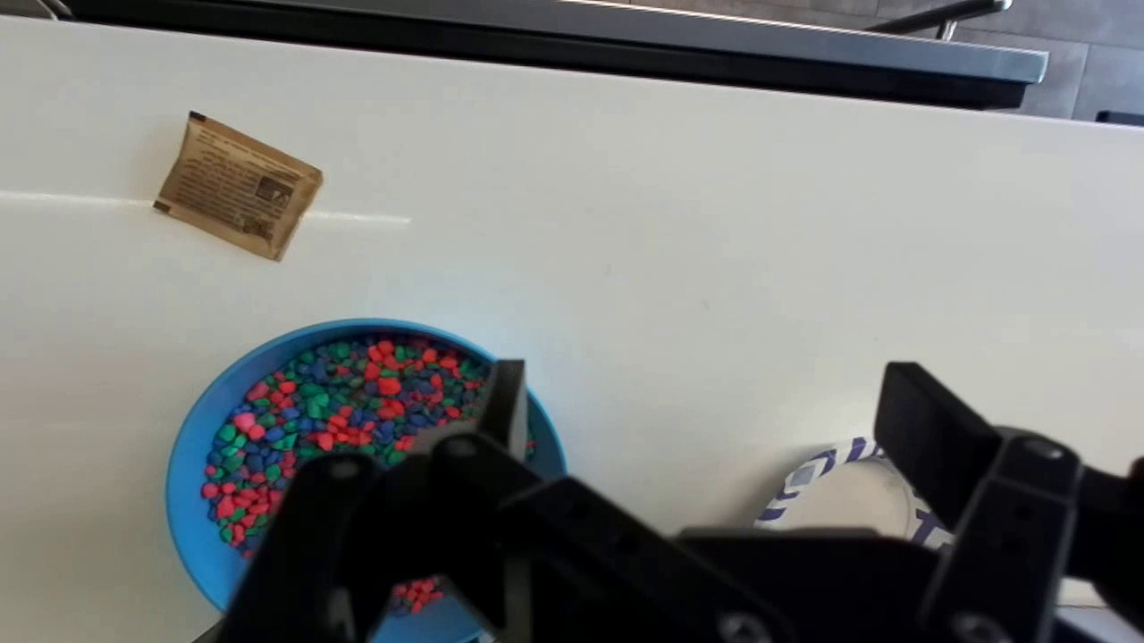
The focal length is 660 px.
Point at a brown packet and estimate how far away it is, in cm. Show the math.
Pixel: (239, 188)
Opposite edges: (216, 235), (259, 141)
Size in pixels = √((259 − 216)² + (235 − 141)²) = 103 px
Real size ≈ 5.1 cm
Depth = focal length × real size / size in pixels = 660 × 5.1 / 103 = 32.7 cm
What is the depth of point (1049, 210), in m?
0.386
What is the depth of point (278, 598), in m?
0.082
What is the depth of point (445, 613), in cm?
33.3
